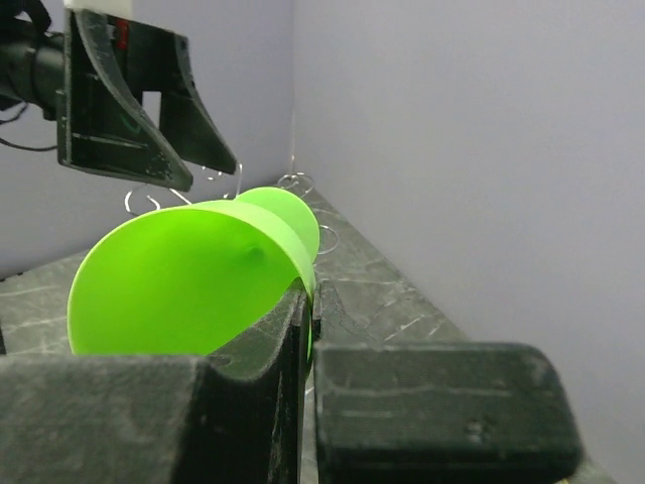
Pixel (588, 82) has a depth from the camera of 44.4 cm.
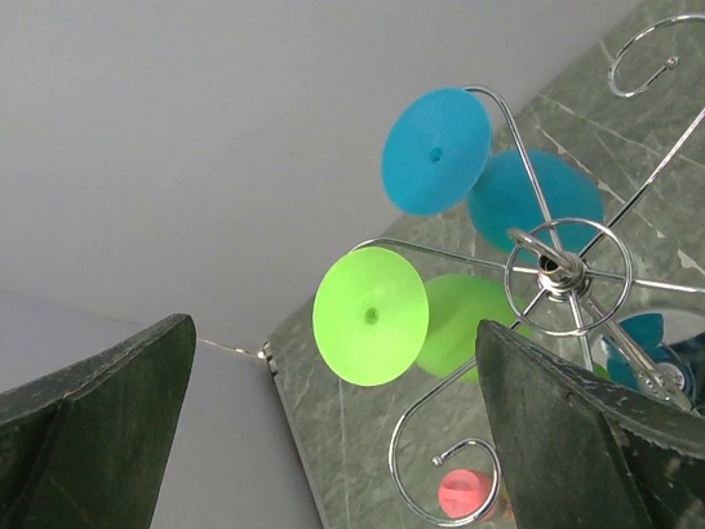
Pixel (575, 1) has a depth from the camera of 58.6 cm.
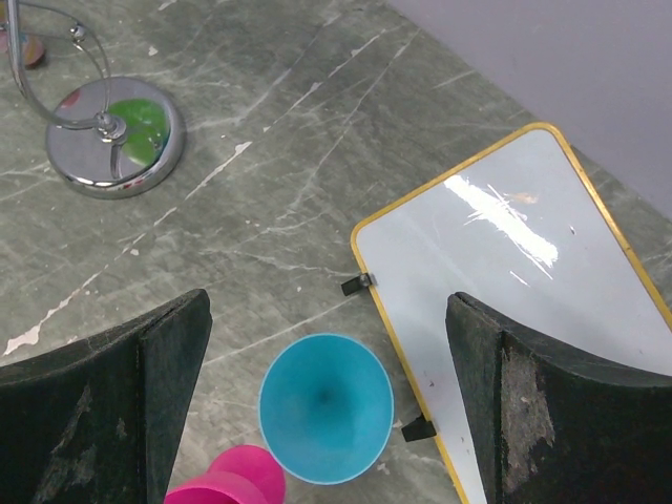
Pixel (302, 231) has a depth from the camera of 44.9 cm.
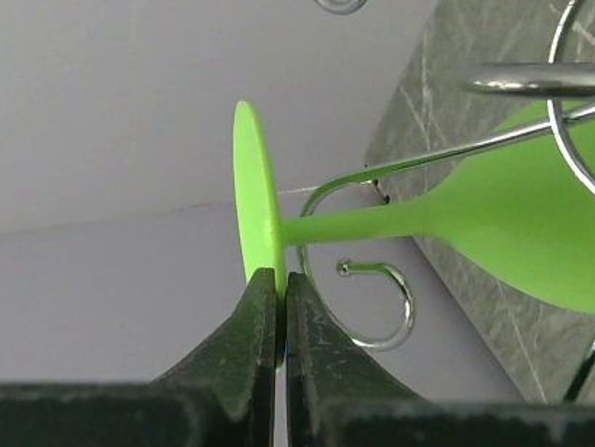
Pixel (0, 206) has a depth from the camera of 52.2 cm.
